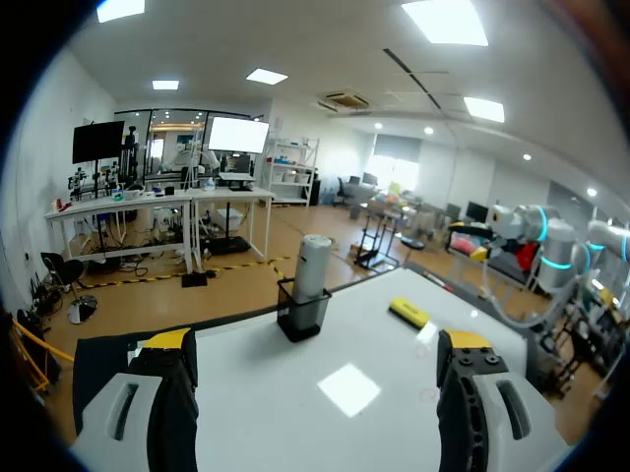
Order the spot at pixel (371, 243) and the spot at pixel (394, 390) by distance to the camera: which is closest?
spot at pixel (394, 390)
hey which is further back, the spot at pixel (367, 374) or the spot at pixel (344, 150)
spot at pixel (344, 150)
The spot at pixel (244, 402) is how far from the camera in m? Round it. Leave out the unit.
0.2
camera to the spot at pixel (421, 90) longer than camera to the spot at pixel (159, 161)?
no
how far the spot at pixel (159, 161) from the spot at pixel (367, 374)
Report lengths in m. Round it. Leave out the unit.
6.3
